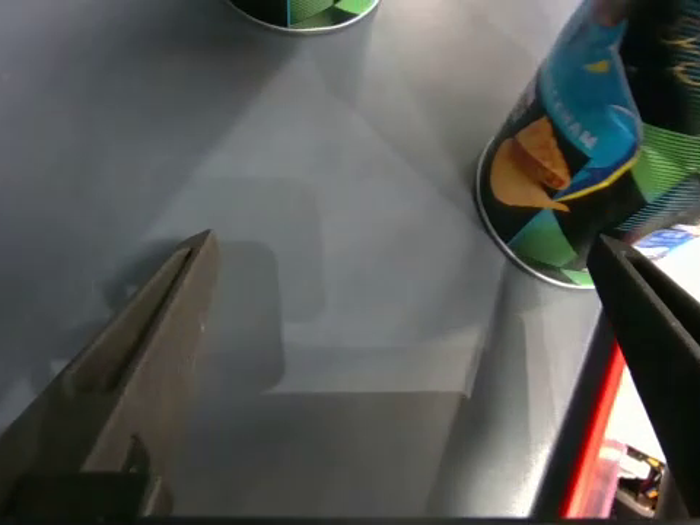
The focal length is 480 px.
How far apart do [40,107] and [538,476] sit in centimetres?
19.2

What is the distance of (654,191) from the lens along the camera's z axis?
0.363 ft

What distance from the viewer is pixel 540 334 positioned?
0.493ft

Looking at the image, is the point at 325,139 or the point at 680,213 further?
the point at 325,139

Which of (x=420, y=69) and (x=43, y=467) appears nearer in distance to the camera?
(x=43, y=467)

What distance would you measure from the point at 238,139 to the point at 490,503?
135 millimetres

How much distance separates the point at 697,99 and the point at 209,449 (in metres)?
0.14

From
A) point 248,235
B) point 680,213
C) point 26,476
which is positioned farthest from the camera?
point 248,235

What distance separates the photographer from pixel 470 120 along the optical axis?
0.17 metres

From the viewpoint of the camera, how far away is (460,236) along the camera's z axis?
0.520 ft

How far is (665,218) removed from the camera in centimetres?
11.5

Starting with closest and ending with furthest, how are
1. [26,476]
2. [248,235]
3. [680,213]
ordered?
[26,476] → [680,213] → [248,235]

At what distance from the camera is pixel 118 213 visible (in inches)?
5.84

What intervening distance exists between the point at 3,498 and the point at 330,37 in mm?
167

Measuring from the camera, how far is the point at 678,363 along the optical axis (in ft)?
0.28

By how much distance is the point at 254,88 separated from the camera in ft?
0.54

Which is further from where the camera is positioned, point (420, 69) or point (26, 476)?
point (420, 69)

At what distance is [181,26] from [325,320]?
0.385ft

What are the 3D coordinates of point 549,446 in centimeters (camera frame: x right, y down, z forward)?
(6.0, 5.5, 13.9)

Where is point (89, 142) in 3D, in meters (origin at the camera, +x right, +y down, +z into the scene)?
(-0.083, -0.038, 0.155)

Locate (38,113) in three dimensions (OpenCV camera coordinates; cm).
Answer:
(-10.0, -4.8, 15.6)

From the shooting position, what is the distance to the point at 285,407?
134mm

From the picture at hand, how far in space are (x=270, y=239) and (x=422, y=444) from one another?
0.08 meters
